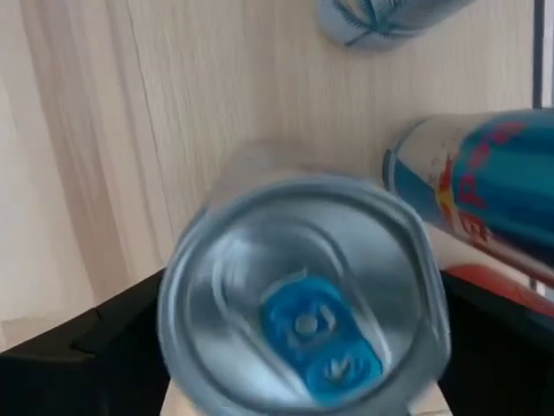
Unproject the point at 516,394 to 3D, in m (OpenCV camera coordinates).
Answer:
(0.043, 0.033, 0.067)

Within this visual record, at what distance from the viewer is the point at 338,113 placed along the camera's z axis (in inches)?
7.54

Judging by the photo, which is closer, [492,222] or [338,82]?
[492,222]

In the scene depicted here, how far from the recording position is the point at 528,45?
19.3 centimetres

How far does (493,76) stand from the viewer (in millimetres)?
194

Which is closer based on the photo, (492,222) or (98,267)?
(492,222)

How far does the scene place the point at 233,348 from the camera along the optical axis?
73 millimetres

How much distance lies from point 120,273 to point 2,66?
143 millimetres

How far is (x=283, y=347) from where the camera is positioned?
0.237 ft

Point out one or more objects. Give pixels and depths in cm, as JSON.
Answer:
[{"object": "silver can", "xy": [302, 312], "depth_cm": 7.2}]

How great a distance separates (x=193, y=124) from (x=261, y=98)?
0.04 metres

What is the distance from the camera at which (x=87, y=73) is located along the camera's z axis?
21.9cm

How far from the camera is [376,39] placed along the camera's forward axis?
0.16 m

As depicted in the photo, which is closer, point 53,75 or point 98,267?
point 53,75

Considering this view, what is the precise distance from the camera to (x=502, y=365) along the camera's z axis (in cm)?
7.0

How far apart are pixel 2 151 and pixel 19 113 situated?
0.03 meters

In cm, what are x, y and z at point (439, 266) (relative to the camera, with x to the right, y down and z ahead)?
(9.0, 3.2, 21.0)

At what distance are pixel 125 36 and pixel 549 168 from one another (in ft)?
0.72
